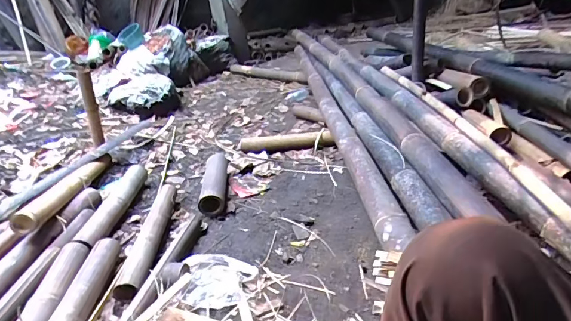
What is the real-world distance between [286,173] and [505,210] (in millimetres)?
769

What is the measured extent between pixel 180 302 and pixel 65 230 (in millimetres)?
488

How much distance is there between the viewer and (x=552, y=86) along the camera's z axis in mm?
1318

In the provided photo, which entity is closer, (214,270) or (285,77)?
(214,270)

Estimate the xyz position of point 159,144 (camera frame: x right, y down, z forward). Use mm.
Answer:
(-617, -77, 1902)

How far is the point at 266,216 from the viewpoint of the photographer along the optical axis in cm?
125.4

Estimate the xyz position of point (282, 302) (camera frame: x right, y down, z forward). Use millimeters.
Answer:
(-8, 340, 935)

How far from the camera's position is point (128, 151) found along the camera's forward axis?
1823 mm

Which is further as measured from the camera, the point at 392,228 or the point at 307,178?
the point at 307,178

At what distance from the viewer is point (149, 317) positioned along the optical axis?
881 mm

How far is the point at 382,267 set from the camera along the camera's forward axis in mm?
784

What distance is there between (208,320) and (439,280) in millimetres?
659

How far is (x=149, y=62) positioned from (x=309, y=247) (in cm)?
197.8

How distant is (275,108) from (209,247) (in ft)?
4.02

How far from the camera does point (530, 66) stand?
4.603 ft

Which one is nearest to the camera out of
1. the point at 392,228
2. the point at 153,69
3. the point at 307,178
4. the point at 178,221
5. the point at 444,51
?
the point at 392,228

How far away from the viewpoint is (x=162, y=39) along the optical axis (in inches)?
104.89

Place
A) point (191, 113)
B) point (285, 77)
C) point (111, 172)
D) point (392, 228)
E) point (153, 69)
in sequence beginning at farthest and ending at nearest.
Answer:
point (285, 77) > point (153, 69) > point (191, 113) > point (111, 172) > point (392, 228)

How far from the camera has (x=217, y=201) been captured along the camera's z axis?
1.29m

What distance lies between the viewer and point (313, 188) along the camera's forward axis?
1381 mm

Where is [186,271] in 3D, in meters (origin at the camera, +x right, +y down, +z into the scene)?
(-0.248, 0.280, 0.979)

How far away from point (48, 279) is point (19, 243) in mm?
220

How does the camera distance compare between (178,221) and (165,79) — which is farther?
(165,79)
